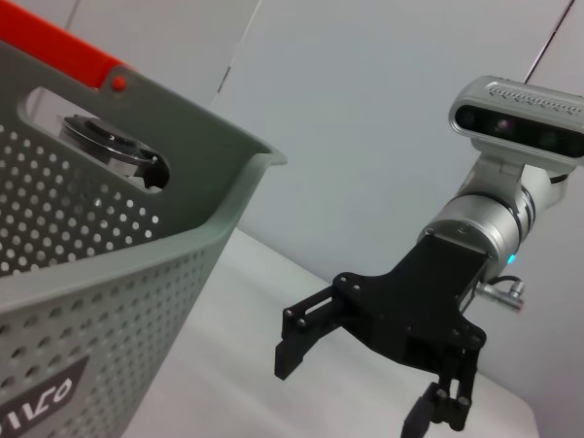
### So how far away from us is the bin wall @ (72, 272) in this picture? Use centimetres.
16.4cm

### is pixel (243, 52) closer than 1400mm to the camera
yep

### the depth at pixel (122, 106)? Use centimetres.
36.2cm

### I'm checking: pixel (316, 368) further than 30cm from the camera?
yep

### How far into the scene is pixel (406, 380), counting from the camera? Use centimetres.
64.8cm

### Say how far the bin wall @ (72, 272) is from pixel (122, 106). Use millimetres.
220mm

